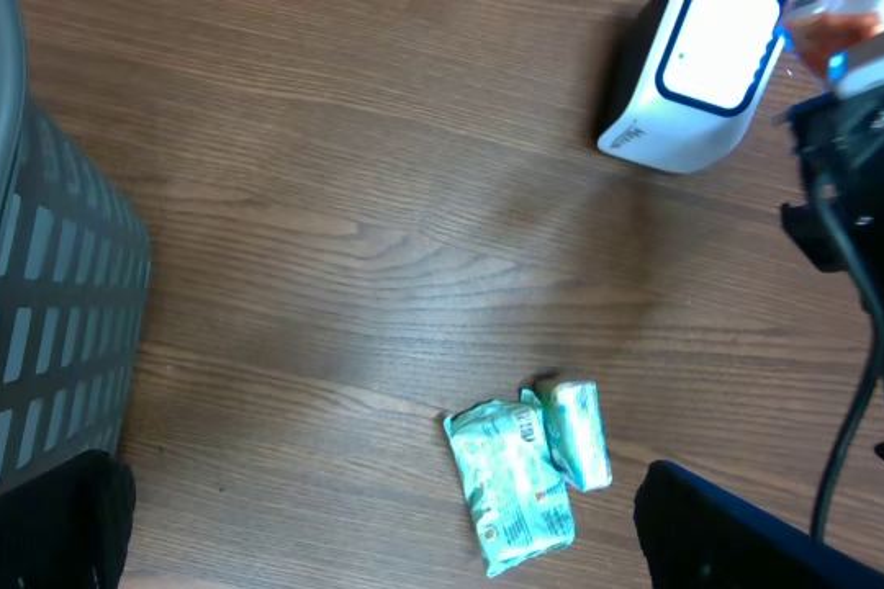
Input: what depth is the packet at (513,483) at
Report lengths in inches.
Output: I'd estimate 15.2 in.
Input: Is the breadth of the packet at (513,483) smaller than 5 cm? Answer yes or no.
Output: no
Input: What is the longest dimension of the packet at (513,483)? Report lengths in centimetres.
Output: It measures roughly 11.3 cm.
